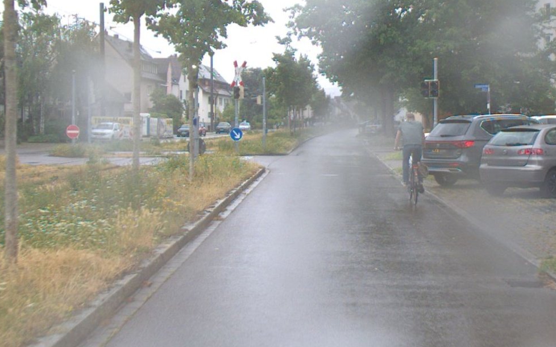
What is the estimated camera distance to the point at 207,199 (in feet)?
52.0

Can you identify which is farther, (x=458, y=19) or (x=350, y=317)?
(x=458, y=19)

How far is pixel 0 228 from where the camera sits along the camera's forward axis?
9.89 metres

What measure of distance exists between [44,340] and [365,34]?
174 feet

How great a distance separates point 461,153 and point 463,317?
1406cm

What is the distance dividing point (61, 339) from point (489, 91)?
4532cm

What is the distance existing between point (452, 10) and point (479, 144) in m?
35.3

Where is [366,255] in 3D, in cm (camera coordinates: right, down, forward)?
(104, 92, 1074)

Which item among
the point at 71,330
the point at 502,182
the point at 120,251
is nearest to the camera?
the point at 71,330

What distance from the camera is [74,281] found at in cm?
754

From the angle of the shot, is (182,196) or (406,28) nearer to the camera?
(182,196)

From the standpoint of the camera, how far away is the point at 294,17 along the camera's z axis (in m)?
63.5

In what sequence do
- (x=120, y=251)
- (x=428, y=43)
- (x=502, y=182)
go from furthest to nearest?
(x=428, y=43) > (x=502, y=182) > (x=120, y=251)

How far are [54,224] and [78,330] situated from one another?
12.5ft

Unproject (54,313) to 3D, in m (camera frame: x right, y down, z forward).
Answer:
(-1.51, 0.91, 6.44)

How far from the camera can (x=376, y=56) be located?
6135cm

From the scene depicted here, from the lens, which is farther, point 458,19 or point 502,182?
point 458,19

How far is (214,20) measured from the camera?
810 inches

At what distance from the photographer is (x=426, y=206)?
680 inches

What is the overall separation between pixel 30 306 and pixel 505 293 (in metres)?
4.23

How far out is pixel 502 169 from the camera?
60.6ft

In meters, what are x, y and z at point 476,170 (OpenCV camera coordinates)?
(4.63, -0.07, 21.15)

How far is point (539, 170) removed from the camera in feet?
59.0
